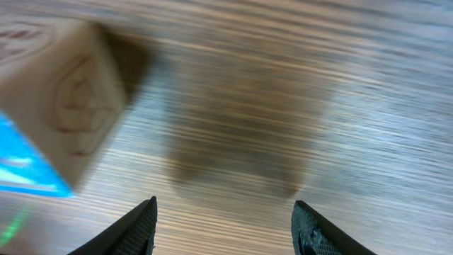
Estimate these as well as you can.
Q: how far are the fingertips from the brown drawing at pixel column 27, row 36? ~8.2 centimeters
